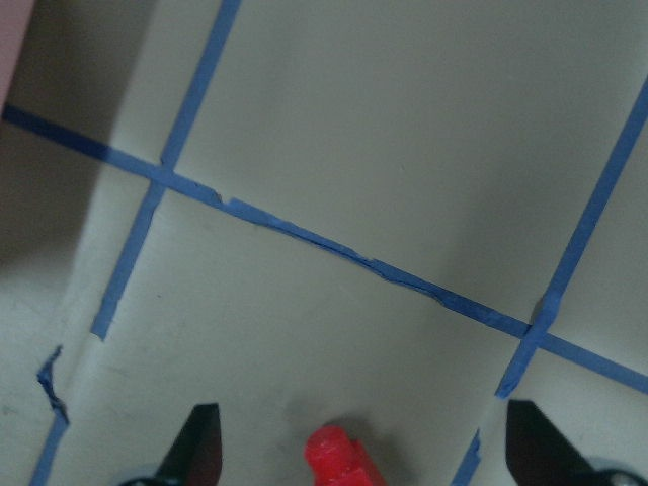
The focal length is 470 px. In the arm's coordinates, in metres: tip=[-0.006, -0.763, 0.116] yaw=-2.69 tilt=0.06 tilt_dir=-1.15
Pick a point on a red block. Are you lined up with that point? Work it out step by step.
Red block: at (338, 460)
Spot straight below the gripper: (348, 335)
Gap right in the image ≈ -0.006 m
Gap up in the image ≈ -0.064 m
Image right, in the arm's axes = (cos(yaw), sin(yaw)) = (cos(-2.69), sin(-2.69)) = (-0.900, -0.436)
Image up, in the arm's axes = (-sin(yaw), cos(yaw)) = (0.436, -0.900)
Move = gap right · image right + gap up · image up = -0.006 · (-0.900, -0.436) + (-0.064) · (0.436, -0.900) = (-0.023, 0.060) m
Goal = tip + move = (-0.006, -0.763) + (-0.023, 0.060) = (-0.029, -0.703) m
Distance to move = √((-0.023)² + 0.060²) = 0.064 m
Lined up (within 0.02 m)? 0.064 ≥ 0.02, so no
